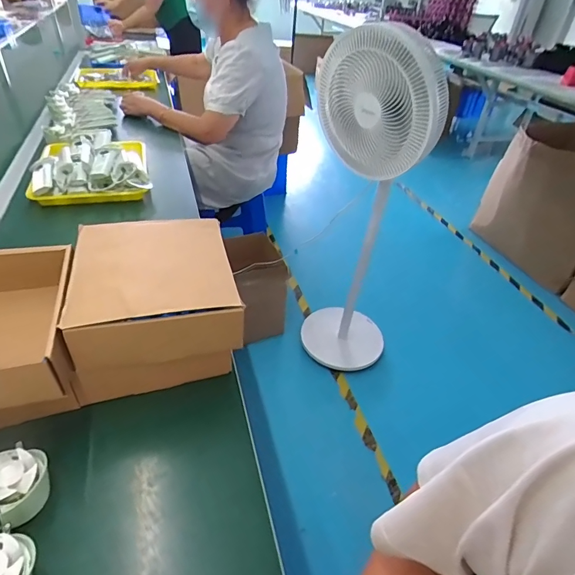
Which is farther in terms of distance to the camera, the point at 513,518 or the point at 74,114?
the point at 74,114

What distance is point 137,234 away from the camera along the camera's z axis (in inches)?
20.84

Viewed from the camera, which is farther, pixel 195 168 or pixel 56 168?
pixel 195 168

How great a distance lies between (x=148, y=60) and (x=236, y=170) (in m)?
0.644

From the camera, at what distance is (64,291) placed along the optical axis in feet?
1.458

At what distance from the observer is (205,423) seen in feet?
1.791

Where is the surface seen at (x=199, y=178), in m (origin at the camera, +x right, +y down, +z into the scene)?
(-0.350, -0.436, 1.572)

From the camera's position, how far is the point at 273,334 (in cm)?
156.6

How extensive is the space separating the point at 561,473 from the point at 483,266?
214.8 centimetres

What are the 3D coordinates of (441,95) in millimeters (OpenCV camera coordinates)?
(335, -418, 859)

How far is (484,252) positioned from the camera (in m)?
2.182

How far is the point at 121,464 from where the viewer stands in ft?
1.652

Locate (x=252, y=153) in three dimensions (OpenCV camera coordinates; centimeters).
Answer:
(-13.6, -52.0, 153.1)

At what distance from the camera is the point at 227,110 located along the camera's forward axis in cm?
131.3

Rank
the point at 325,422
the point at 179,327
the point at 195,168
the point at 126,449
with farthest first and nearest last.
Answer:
the point at 195,168
the point at 325,422
the point at 126,449
the point at 179,327

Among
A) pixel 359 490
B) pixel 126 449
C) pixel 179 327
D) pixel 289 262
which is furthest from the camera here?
pixel 289 262

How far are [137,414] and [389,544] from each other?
360 millimetres

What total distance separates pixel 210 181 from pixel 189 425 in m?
1.208

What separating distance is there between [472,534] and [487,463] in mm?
39

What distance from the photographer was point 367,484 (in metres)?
1.197

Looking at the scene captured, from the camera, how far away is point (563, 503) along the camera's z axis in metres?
0.158

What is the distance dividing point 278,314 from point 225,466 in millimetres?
1011

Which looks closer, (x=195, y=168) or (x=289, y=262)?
(x=195, y=168)
